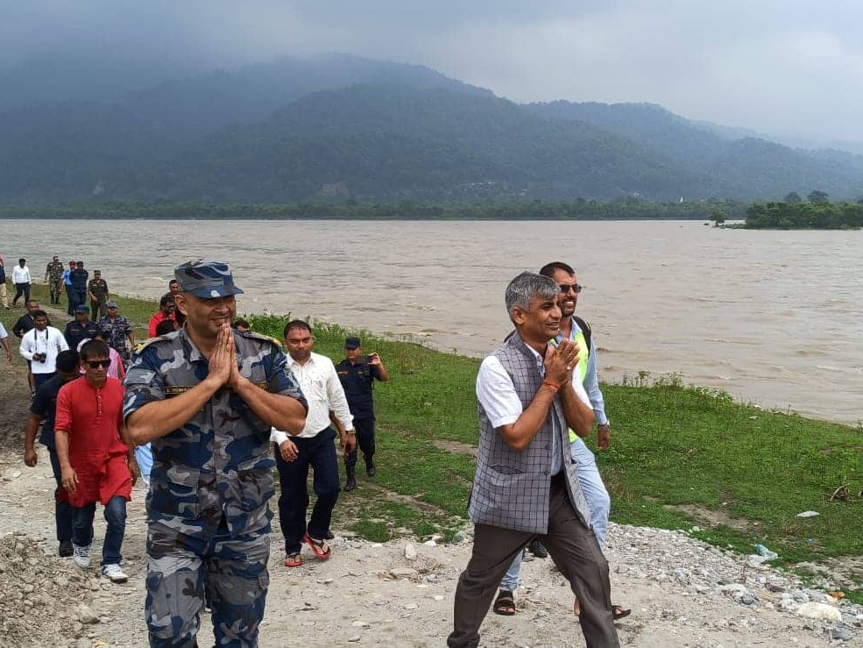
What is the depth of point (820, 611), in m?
5.547
